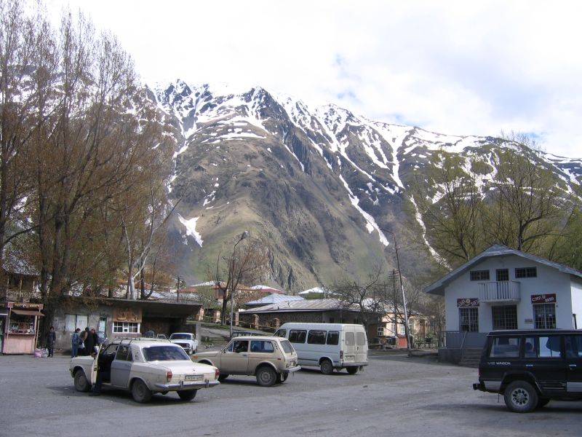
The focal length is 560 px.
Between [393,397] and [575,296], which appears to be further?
[575,296]

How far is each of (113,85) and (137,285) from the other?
29.0 meters

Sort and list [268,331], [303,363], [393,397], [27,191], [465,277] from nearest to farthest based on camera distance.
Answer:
[393,397]
[303,363]
[27,191]
[465,277]
[268,331]

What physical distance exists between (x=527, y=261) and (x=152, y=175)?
1002 inches

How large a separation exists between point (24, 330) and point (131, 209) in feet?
35.2

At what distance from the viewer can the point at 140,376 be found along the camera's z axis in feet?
46.7

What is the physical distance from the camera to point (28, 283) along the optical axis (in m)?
46.2

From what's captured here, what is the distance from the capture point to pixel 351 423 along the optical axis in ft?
38.9

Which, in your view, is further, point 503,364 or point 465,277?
point 465,277

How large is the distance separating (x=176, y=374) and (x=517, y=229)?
1389 inches

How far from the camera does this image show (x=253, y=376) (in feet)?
66.9

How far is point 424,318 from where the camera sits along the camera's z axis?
3113 inches

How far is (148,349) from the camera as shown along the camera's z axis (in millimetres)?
14852

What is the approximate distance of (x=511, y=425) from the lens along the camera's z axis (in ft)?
37.4

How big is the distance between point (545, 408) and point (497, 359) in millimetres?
1867

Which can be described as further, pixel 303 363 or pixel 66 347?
pixel 66 347

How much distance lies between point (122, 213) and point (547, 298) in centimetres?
2719

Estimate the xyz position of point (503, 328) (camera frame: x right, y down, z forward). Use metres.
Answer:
(13.01, 6.72, 34.66)

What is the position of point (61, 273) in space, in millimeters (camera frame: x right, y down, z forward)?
(-13613, 3258, 33500)

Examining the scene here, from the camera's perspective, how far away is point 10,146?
3042 cm

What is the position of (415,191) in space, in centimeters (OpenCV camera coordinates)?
(1003, -219, 4541)

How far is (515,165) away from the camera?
42656 millimetres

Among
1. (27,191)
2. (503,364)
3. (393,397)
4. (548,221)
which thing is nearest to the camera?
(503,364)
